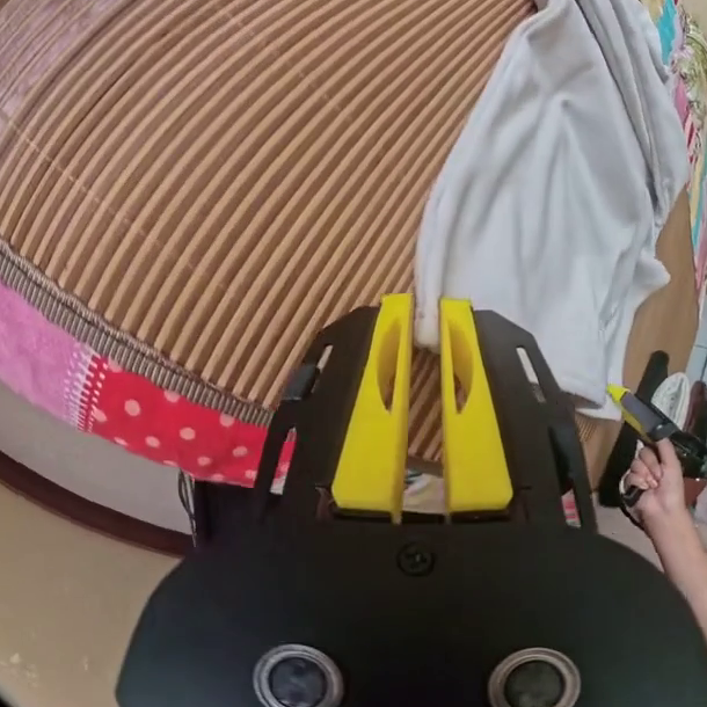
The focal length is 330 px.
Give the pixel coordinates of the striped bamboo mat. x=218, y=62
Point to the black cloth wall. no black cloth wall visible
